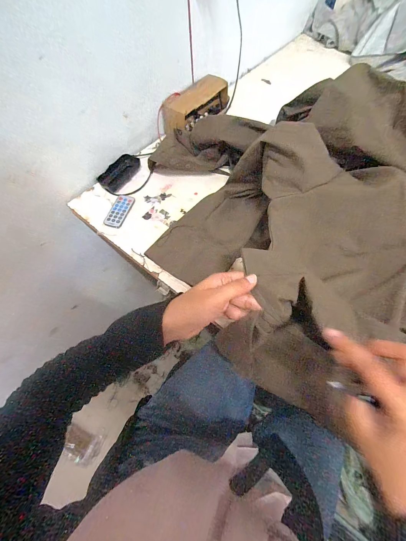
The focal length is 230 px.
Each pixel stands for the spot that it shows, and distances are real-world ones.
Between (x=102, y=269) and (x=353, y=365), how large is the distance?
0.78 meters

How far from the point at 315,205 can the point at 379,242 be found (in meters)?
0.11

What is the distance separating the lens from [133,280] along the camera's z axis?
3.102ft

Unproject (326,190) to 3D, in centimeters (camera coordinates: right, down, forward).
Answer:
(19.6, -12.6, 37.1)

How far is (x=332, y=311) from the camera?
1.204 feet

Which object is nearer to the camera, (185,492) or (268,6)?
(185,492)

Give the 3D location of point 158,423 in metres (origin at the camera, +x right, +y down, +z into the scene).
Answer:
(-0.086, 0.292, 0.449)

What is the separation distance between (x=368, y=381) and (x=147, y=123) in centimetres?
68.2

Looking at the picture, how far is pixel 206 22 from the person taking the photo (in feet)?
1.77

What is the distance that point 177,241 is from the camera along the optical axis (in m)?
0.45

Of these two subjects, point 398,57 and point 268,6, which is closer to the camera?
point 398,57

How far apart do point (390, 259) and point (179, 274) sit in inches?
13.19

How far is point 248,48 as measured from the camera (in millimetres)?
728

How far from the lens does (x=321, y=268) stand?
381 mm

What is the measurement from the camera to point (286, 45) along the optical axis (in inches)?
31.96

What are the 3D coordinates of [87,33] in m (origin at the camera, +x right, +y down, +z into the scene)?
(-0.203, -0.419, 0.414)

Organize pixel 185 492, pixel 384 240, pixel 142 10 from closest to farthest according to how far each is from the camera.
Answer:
pixel 185 492 < pixel 384 240 < pixel 142 10

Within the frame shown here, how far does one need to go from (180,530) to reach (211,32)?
0.86 meters

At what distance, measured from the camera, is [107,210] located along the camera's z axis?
0.52 m

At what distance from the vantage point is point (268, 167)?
1.277 feet

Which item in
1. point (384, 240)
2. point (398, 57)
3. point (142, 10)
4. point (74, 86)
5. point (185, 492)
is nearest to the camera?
point (185, 492)

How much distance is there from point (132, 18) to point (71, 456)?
1.34 meters

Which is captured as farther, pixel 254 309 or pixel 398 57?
pixel 398 57
